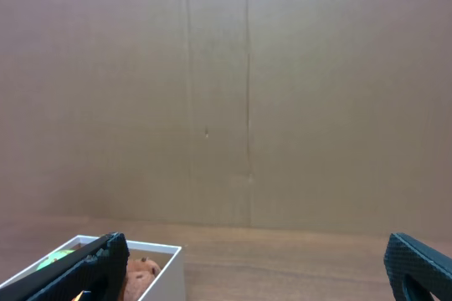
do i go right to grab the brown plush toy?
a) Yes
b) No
b
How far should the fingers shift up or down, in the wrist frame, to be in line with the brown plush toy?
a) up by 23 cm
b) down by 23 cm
b
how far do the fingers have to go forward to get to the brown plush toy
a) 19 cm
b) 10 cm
a
